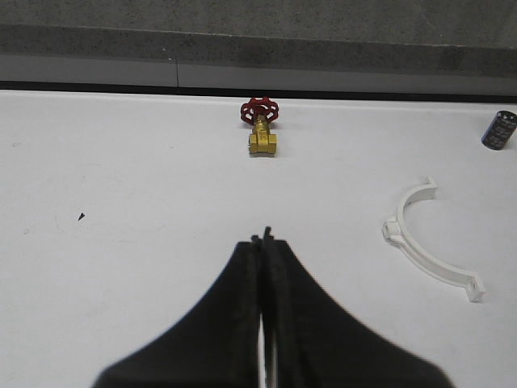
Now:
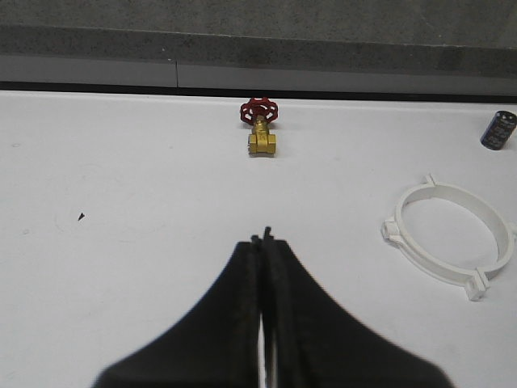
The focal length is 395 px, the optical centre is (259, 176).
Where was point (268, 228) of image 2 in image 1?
[268, 228]
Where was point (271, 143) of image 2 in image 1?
[271, 143]
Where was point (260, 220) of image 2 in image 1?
[260, 220]
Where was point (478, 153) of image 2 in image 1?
[479, 154]
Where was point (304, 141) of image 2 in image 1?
[304, 140]
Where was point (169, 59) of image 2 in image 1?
[169, 58]
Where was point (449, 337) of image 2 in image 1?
[450, 338]
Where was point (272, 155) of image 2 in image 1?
[273, 155]
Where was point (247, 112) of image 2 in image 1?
[248, 112]
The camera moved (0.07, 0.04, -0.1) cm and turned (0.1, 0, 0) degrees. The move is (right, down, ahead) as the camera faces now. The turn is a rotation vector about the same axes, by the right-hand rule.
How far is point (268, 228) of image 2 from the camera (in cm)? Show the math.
Same point in image 1: (268, 228)
Lens distortion: small
Corrected for the turn = (268, 228) rotated by (-0.1, 0, 0) degrees = (268, 229)
Parallax in y = 229 - 228 = 1 px, too small to triangulate
Estimated depth ≈ 41.0 cm
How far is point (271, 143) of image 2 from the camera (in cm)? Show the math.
Same point in image 1: (271, 143)
Lens distortion: small
Corrected for the turn = (271, 143) rotated by (-0.1, 0, 0) degrees = (271, 144)
Parallax in y = 144 - 143 = 1 px, too small to triangulate
Estimated depth ≈ 49.5 cm
